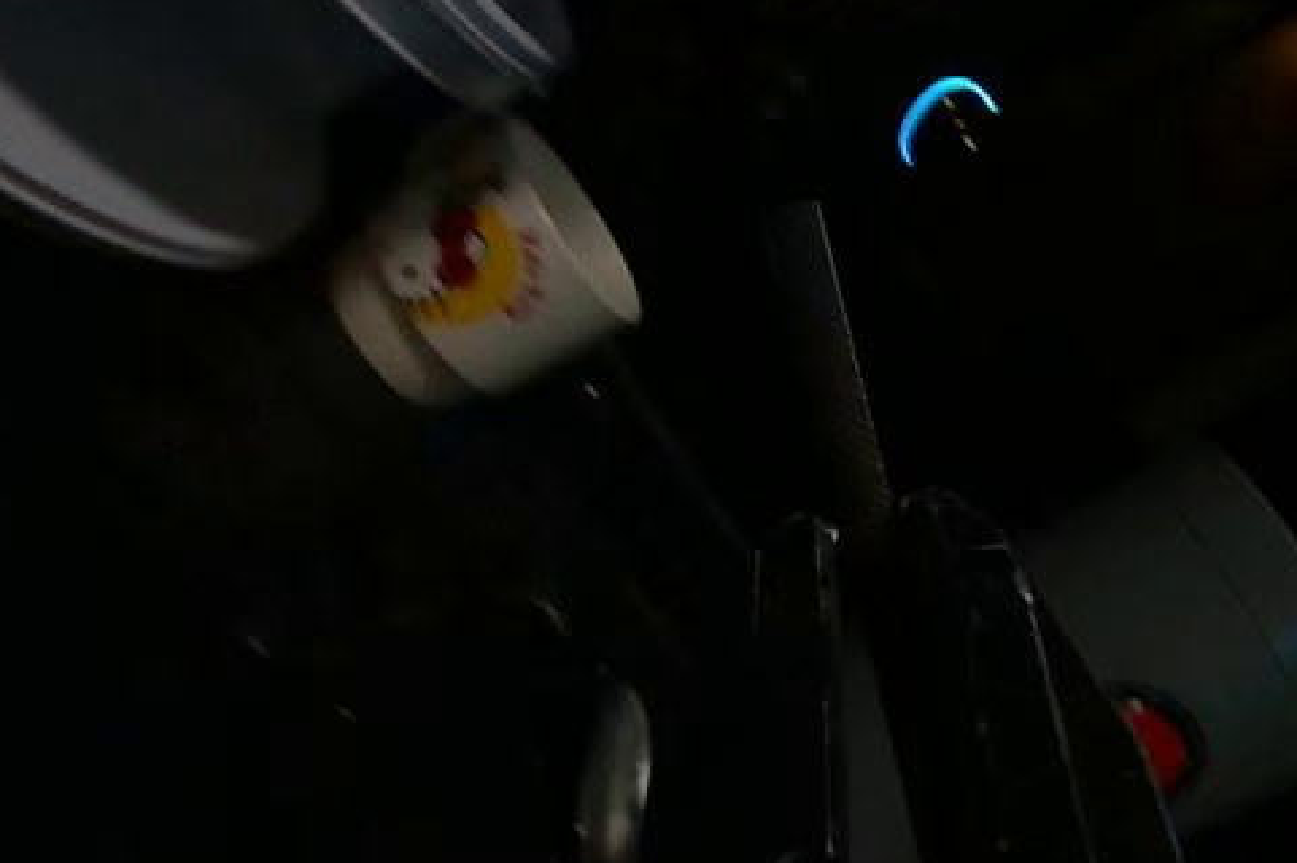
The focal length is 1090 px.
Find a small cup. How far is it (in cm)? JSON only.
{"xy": [492, 273], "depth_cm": 36.0}
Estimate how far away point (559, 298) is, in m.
0.365
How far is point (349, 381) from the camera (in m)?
0.347
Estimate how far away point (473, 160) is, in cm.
37.4
